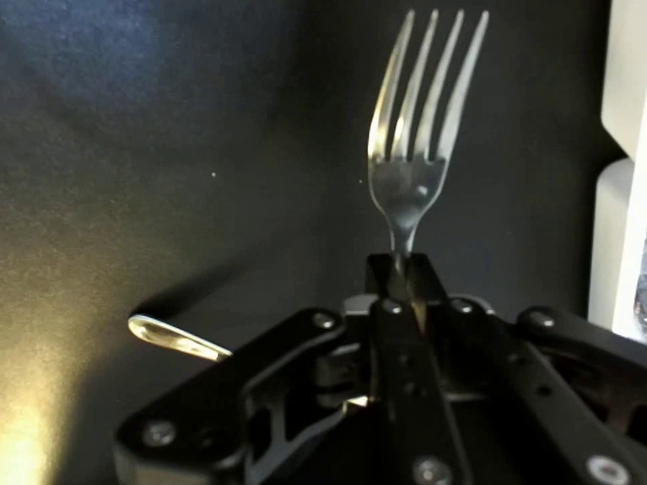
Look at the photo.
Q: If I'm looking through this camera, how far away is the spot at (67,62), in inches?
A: 6.3 inches
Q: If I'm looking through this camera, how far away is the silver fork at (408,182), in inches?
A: 6.1 inches
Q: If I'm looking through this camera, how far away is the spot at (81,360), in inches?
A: 9.4 inches
